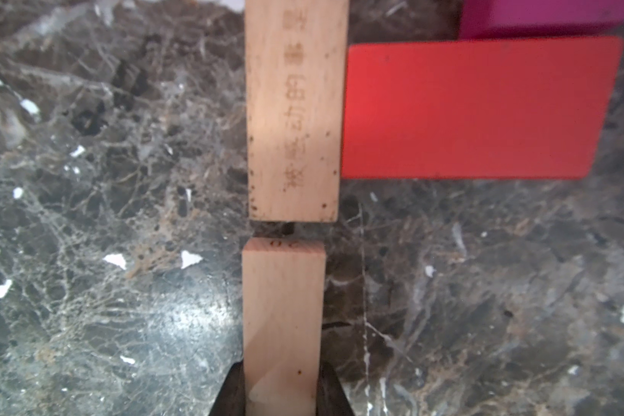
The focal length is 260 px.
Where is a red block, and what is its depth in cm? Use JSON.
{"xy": [462, 109], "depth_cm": 6.2}
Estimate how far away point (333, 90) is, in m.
0.064
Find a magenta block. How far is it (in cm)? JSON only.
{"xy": [498, 14], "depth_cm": 5.8}
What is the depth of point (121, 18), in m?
0.077
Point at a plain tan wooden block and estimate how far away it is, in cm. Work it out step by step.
Pixel: (282, 265)
Edges: (243, 341), (320, 341)
Size in pixels = 320 − 243 = 77 px
Actual size ≈ 2.4 cm
Distance = focal length × actual size ÷ size in pixels = 260 × 2.4 ÷ 77 = 8.1 cm
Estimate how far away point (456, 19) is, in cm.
7.1
